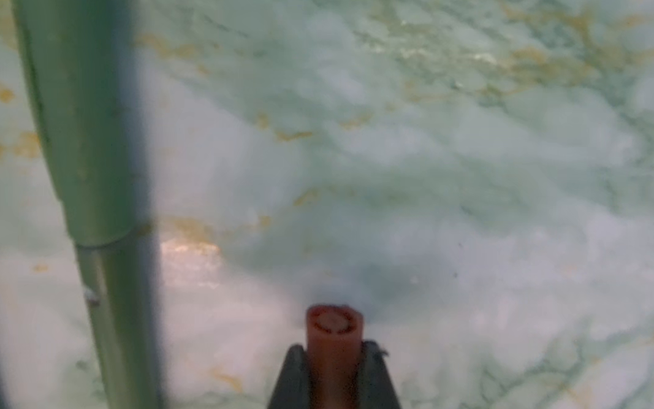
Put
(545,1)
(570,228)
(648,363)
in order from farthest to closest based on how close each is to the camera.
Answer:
(648,363) > (570,228) > (545,1)

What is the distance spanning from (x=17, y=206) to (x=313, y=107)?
70mm

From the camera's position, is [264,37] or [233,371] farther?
[233,371]

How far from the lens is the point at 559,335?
0.379ft

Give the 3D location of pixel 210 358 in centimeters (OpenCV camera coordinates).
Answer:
(-3.0, 3.6, 11.4)

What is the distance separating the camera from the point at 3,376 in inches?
4.50

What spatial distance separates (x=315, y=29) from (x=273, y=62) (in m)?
0.011

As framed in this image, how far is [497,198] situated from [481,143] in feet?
0.046

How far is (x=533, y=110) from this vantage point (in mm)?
87

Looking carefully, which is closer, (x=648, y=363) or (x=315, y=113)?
(x=315, y=113)

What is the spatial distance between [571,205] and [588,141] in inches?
0.59

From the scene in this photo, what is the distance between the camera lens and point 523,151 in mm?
91

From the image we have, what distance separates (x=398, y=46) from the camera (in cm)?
7.9

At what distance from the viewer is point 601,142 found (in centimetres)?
9.1

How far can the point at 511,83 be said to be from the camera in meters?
0.084

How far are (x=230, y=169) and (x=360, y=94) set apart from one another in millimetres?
32

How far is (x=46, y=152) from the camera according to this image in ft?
0.255

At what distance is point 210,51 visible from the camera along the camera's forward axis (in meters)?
0.078

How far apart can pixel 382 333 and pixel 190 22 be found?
84 mm

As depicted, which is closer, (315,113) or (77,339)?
(315,113)

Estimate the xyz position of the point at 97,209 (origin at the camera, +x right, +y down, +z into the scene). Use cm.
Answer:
(-4.5, 0.0, 8.1)

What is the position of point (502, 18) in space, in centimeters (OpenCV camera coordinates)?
(3.5, -3.5, 7.8)

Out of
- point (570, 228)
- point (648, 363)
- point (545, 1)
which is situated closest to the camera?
point (545, 1)
